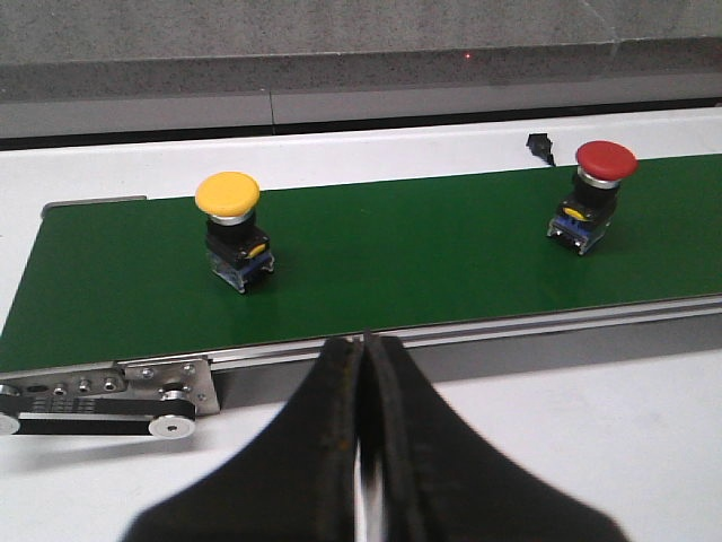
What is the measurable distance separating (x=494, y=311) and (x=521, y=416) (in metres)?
0.08

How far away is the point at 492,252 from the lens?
40.3 centimetres

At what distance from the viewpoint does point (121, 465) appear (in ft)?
1.19

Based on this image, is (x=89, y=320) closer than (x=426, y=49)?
Yes

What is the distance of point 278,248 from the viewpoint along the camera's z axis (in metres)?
0.40

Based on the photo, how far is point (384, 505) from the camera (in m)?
0.08

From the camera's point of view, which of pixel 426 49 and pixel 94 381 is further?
pixel 426 49

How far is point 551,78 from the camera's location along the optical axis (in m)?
0.61

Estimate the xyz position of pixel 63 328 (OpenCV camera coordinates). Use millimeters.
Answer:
(-188, 51, 351)

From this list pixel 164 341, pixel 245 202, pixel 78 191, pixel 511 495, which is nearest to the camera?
pixel 511 495

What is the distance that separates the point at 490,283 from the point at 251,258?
16.3cm

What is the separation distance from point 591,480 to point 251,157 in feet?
1.42

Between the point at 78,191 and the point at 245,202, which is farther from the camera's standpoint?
the point at 78,191

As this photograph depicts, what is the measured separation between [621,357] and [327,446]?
16.11 inches

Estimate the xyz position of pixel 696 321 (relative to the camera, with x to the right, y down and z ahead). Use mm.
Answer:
(270, 61, 451)

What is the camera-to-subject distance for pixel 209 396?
0.37m

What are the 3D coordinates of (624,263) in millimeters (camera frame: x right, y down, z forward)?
(187, 12, 397)

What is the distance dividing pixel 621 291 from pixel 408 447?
0.35m

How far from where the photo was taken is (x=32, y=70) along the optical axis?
53.2cm

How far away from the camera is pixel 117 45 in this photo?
0.55 m

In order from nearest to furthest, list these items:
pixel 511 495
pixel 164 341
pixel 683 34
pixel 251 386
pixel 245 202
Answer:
pixel 511 495 → pixel 245 202 → pixel 164 341 → pixel 251 386 → pixel 683 34

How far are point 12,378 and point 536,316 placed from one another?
1.057ft

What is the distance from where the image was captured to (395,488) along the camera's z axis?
7.0 cm
